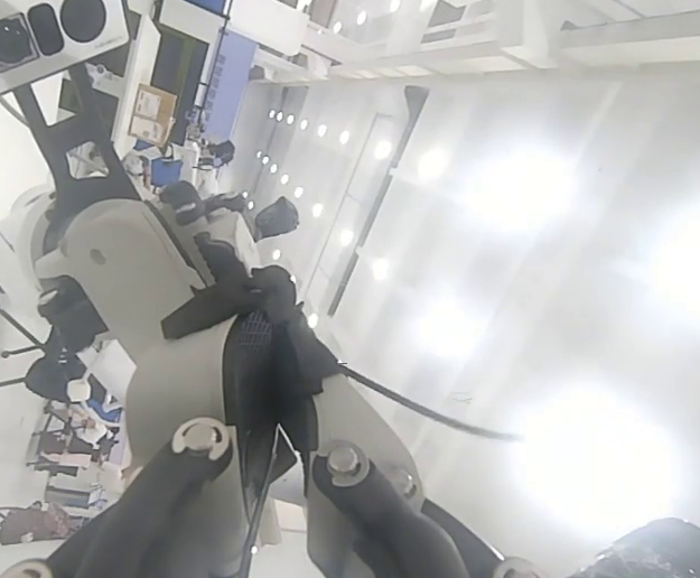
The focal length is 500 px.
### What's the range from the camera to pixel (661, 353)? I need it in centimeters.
Approximately 367.7 cm.

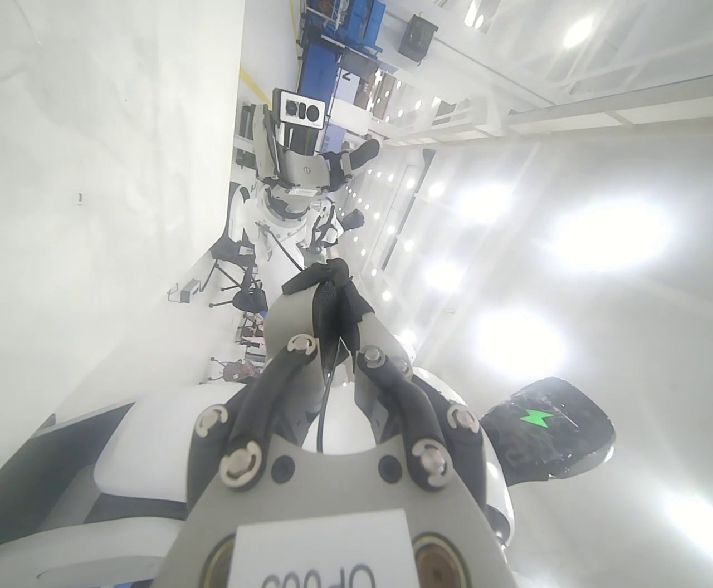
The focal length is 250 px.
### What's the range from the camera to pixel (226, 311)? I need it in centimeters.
Approximately 431.5 cm.

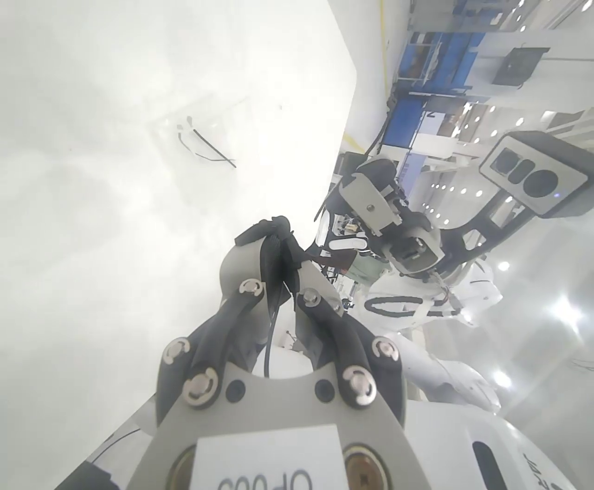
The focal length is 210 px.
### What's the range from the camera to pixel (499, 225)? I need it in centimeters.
Approximately 19.5 cm.

